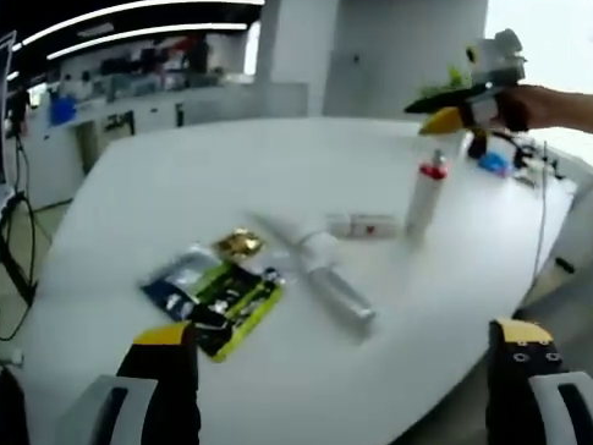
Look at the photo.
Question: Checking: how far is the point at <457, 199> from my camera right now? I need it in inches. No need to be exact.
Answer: The point at <457, 199> sits about 21 in away.

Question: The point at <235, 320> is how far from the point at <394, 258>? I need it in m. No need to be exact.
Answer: I get 0.23 m.

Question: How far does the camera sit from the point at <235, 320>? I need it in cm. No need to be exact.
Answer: Its depth is about 25 cm.

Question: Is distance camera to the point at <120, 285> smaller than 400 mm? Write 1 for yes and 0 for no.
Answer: 1

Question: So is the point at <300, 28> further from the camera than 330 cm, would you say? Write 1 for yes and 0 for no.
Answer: 0

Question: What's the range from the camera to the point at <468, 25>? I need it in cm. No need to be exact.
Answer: 149 cm or so.

